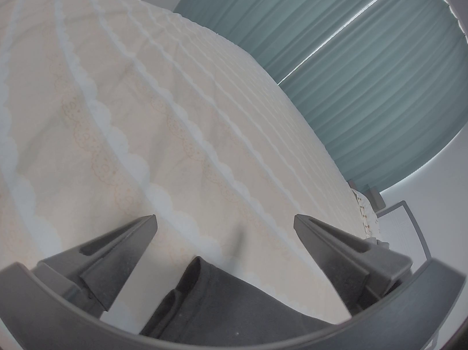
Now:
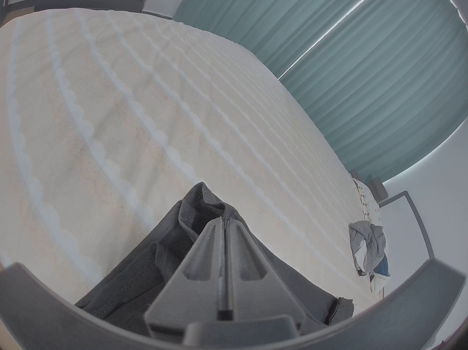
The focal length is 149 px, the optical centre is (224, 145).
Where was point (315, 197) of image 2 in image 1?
[330, 221]
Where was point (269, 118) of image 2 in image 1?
[279, 128]
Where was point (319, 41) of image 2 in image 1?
[320, 48]
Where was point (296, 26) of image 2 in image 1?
[297, 32]
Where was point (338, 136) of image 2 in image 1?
[337, 145]
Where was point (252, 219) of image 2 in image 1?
[277, 277]
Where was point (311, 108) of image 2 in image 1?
[310, 116]
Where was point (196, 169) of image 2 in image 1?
[199, 221]
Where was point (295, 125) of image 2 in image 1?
[301, 135]
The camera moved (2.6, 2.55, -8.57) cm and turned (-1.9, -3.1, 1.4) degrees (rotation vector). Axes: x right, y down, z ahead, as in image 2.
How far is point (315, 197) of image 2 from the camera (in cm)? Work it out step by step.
Match in image 1: (330, 221)
Lens distortion: too large to triangulate
Estimated depth ≈ 38.5 cm
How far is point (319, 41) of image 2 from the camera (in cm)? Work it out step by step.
Match in image 1: (320, 48)
Lens distortion: too large to triangulate
Estimated depth ≈ 105.0 cm
